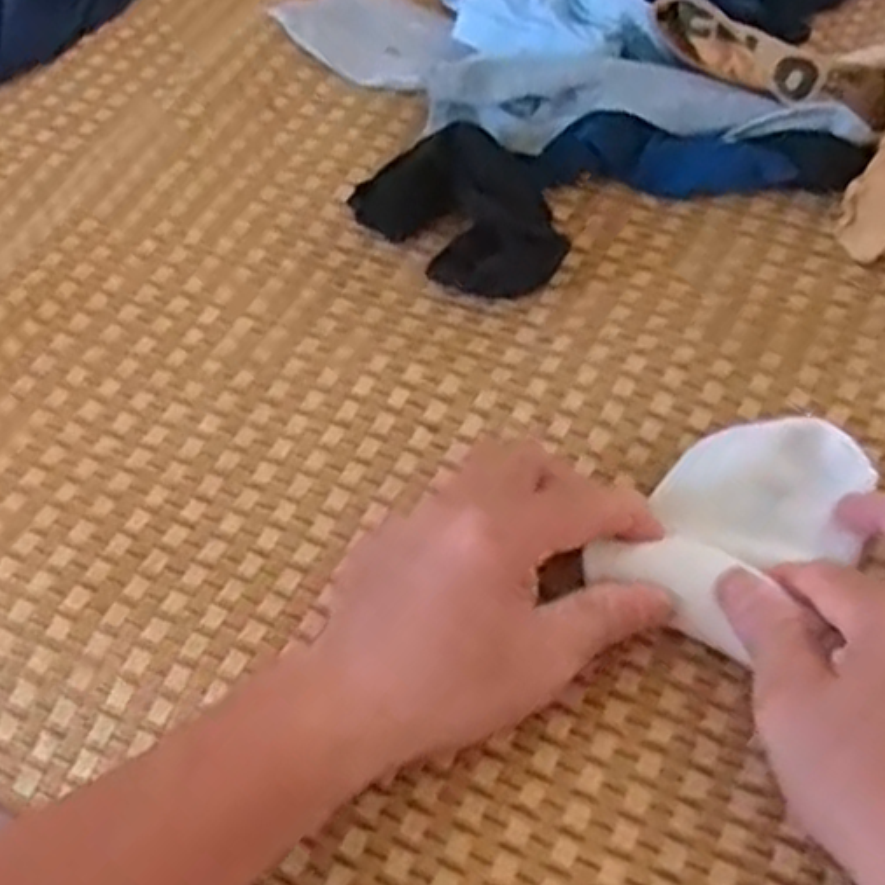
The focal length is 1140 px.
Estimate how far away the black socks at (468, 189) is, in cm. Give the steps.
Edges: (397, 155), (554, 275)
Physical span ≈ 9.9 cm
Span in pixels = √((554 − 397)² + (275 − 155)²) = 198 px
Distance from the camera = focal length × physical span ÷ span in pixels = 1140 × 9.9 ÷ 198 = 57.0 cm
